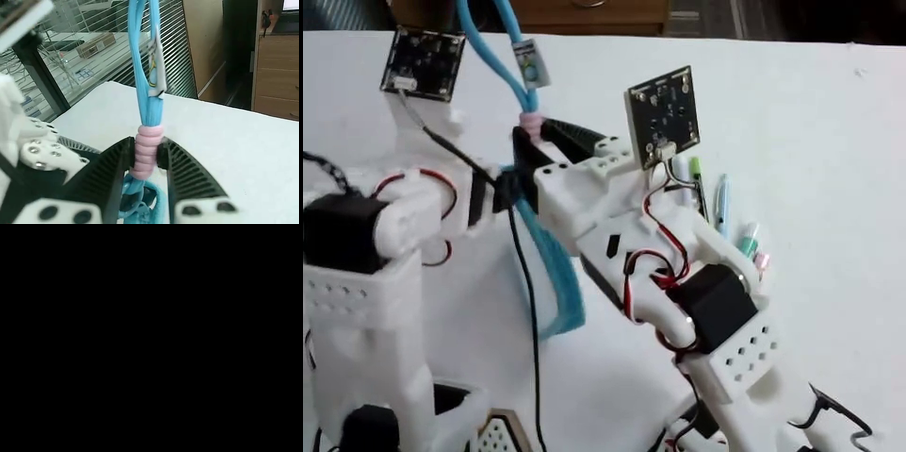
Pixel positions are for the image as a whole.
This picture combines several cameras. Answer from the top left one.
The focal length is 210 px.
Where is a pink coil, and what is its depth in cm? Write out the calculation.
Location: (148, 140)
Edge pixels: (134, 148), (156, 154)
Span in the image = sqrt((156 - 134)^2 + (154 - 148)^2) = 23 px
True span ≈ 1.3 cm
Distance from the camera = focal length * true span / span in the image = 210 * 1.3 / 23 = 11.9 cm
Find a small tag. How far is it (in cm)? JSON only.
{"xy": [156, 70], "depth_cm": 11.7}
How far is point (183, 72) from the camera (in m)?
1.21
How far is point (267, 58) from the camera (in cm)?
111.3
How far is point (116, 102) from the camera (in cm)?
66.4
